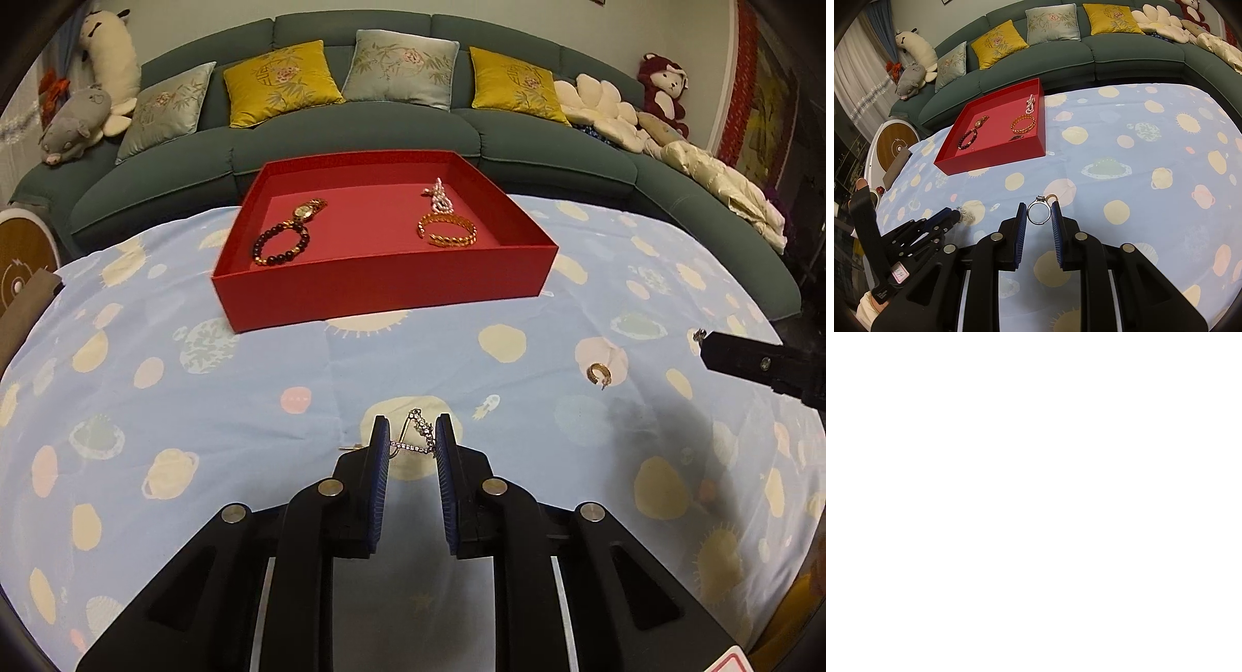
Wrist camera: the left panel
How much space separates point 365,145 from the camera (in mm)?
716

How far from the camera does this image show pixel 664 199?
78.8 centimetres

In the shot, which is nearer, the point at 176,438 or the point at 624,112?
the point at 176,438

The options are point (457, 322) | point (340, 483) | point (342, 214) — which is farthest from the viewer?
point (342, 214)

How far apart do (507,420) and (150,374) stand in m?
0.24

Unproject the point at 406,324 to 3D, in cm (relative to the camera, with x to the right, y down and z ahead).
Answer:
(-0.5, -1.6, 21.7)

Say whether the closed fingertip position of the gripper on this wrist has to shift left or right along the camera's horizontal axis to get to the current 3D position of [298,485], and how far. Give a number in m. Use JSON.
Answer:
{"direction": "left", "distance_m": 0.057}

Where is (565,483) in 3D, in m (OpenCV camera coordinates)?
(0.081, 0.074, 0.149)

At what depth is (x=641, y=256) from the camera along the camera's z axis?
1.082 feet

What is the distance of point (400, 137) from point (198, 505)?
0.89m

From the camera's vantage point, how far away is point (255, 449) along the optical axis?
5.94 inches

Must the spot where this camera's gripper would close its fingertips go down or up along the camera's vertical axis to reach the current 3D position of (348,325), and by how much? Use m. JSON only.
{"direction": "up", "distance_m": 0.049}

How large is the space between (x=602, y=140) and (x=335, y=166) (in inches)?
49.75

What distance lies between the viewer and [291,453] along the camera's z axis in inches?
6.00

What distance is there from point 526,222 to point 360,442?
21.4 cm

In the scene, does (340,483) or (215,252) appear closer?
(340,483)

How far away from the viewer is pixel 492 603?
109 mm

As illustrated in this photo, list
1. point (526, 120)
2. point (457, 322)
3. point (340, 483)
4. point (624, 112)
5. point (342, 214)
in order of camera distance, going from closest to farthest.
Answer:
point (340, 483), point (457, 322), point (342, 214), point (526, 120), point (624, 112)

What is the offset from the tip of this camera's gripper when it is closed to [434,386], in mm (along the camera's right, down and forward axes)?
(12, -12, 55)

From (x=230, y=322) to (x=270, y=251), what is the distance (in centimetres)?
10.3

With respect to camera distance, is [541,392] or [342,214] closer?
[541,392]

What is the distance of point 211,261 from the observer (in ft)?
0.83

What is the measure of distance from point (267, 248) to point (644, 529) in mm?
361

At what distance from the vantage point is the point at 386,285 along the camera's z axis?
203 millimetres

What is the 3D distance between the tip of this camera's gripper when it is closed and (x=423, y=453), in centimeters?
3.5

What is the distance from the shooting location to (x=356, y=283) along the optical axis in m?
0.20

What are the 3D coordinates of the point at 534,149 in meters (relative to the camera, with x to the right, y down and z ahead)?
(0.370, -0.608, 0.800)
